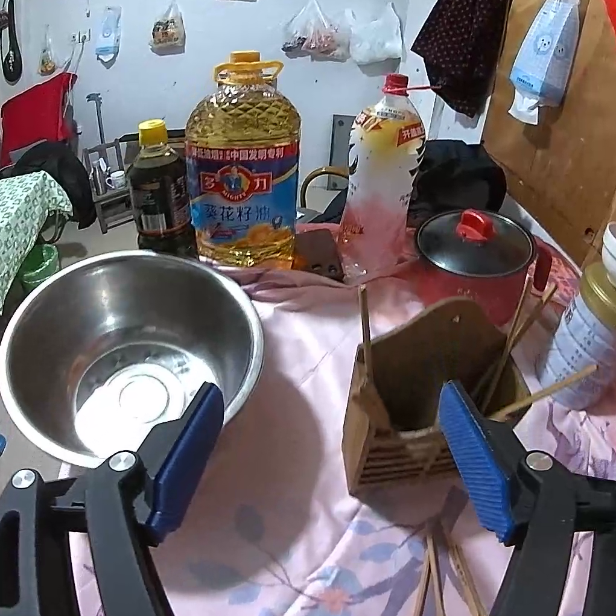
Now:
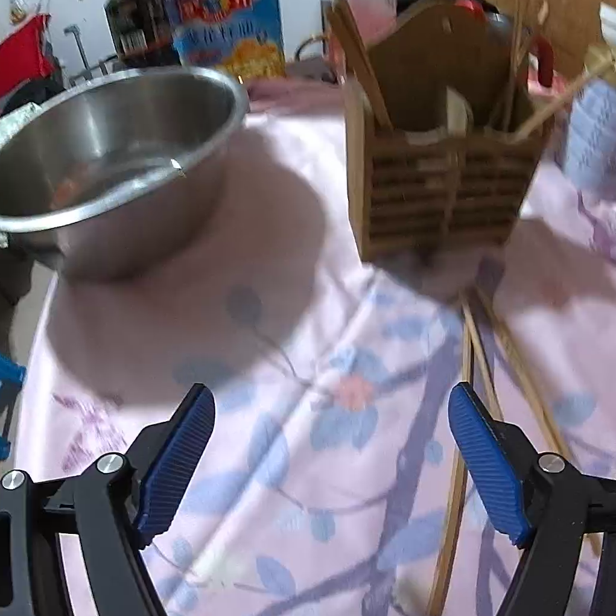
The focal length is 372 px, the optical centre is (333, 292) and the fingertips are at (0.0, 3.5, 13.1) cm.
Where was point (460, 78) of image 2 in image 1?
[458, 356]
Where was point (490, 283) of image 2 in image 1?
[453, 512]
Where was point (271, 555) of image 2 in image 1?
out of view
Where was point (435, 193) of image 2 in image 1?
[418, 460]
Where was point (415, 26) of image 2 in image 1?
[425, 323]
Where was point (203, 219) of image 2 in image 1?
[215, 440]
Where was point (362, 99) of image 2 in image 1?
[368, 413]
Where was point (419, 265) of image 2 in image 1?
[396, 497]
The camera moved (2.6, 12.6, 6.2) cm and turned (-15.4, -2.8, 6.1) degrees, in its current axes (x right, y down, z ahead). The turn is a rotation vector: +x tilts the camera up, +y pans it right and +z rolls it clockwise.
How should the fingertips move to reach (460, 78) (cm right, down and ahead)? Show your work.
In image 1: (458, 356)
Lens distortion: too large to triangulate
Depth by eye ~ 23.5 cm
Right of the camera ~ 9.6 cm
Down from the camera ~ -16.1 cm
From the fingertips = (right, down, depth) - fingertips = (9.6, -16.1, 23.5) - (0.0, 3.5, 13.1) = (9.6, -19.6, 10.4) cm
Would the fingertips close on that exact spot? no
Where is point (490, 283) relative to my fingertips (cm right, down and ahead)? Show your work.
In image 1: (453, 512)
Lens distortion: too large to triangulate
Depth by eye ~ 29.3 cm
Right of the camera ~ 13.2 cm
Down from the camera ~ -0.7 cm
From the fingertips = (right, down, depth) - fingertips = (13.2, -0.7, 29.3) - (0.0, 3.5, 13.1) = (13.2, -4.2, 16.2) cm
Would the fingertips close on that exact spot? no
